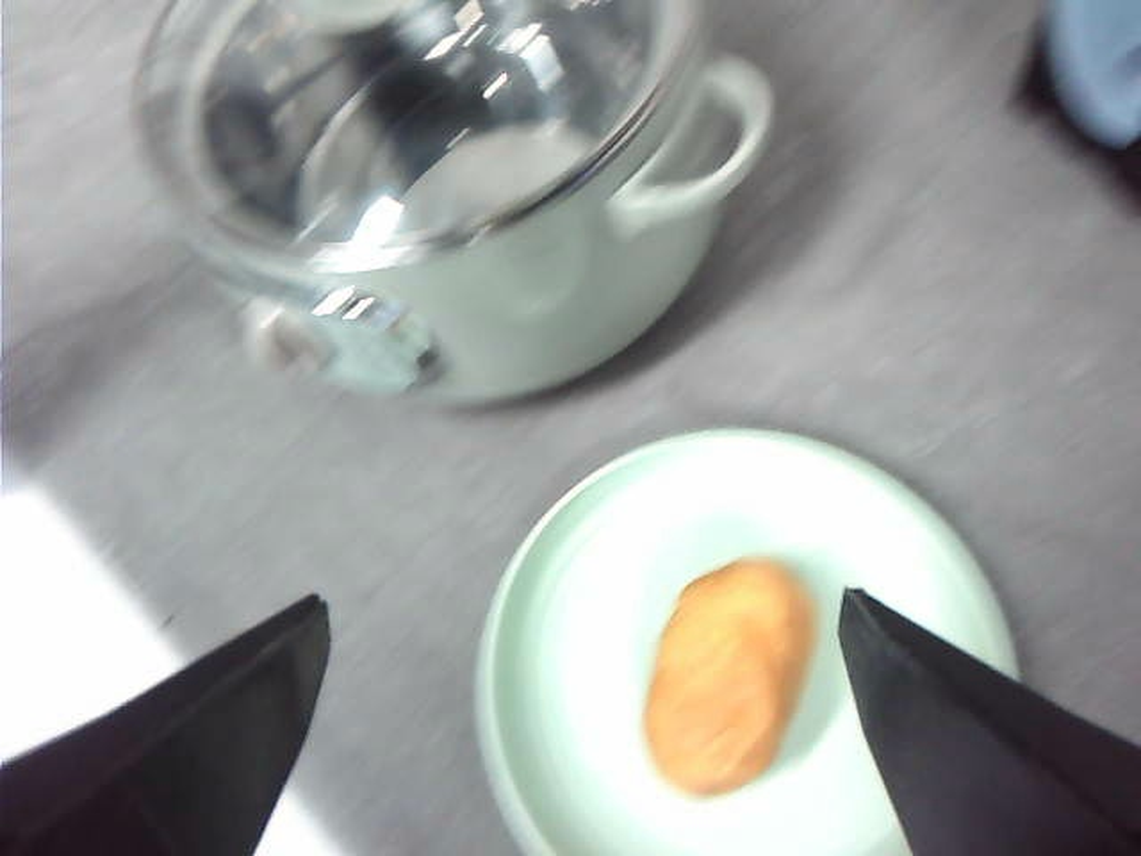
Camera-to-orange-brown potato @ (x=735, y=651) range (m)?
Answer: 0.284 metres
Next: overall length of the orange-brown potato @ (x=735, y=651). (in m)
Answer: 0.084 metres
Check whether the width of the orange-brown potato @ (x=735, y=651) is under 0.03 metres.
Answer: No
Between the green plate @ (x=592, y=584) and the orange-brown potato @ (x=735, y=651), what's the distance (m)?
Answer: 0.086 metres
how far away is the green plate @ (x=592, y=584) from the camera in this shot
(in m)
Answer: 0.354 metres
